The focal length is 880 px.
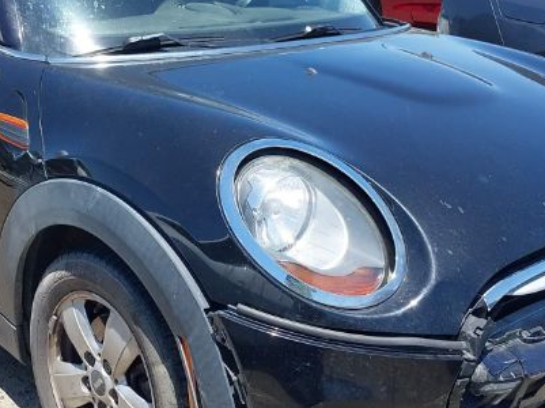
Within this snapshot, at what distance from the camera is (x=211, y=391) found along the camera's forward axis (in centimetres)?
191

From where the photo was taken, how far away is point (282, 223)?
6.43 ft

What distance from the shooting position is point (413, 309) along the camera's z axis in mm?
1867

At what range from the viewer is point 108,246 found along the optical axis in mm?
2157

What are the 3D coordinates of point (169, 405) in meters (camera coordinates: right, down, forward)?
(-0.24, 0.47, 2.07)

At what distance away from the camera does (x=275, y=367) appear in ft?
6.00

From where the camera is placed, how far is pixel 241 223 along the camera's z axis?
192 centimetres

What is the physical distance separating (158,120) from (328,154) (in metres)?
0.43

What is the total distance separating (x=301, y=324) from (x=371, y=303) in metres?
0.16

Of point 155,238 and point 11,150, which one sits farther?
point 11,150

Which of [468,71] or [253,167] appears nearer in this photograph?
[253,167]

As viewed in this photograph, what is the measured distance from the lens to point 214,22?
9.37ft

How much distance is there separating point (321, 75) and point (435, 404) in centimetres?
105

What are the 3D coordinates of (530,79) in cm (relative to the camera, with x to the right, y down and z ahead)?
(82, -40, 287)

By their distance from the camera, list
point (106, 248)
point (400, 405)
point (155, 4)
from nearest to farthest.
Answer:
point (400, 405) → point (106, 248) → point (155, 4)

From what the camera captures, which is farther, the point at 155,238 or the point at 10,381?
the point at 10,381

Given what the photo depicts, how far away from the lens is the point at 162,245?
198cm

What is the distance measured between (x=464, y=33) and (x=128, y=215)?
3191 mm

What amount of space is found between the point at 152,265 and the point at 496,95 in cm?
119

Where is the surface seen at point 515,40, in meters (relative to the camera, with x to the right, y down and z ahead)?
(1.23, -0.84, 4.59)

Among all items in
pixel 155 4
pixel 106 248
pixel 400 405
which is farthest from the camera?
pixel 155 4

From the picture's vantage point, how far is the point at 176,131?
6.93ft

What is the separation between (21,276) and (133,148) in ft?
2.01
